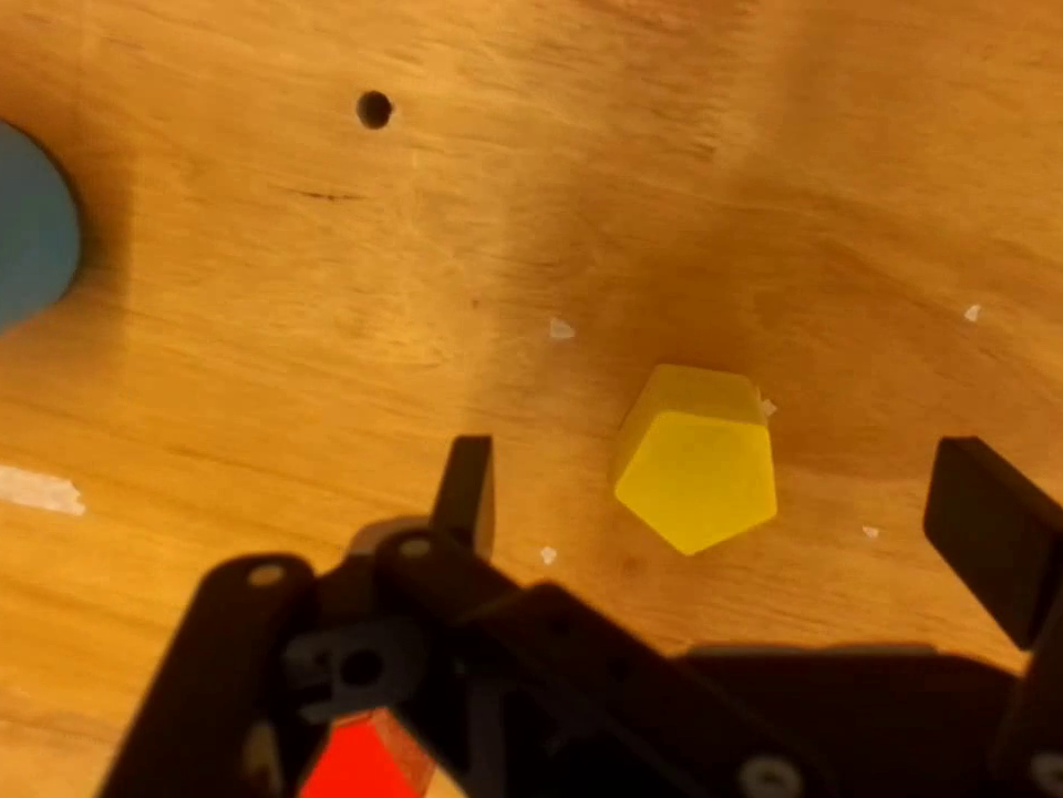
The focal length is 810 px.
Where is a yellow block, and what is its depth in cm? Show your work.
Location: (690, 474)
Edges: (679, 366), (701, 549)
Size in the image = sqrt((701 - 679)^2 + (549 - 366)^2) = 184 px
True size ≈ 4.9 cm
Distance = focal length * true size / size in the image = 810 * 4.9 / 184 = 21.6 cm
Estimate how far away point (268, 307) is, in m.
0.23
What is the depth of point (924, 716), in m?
0.09
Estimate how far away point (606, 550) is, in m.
0.25
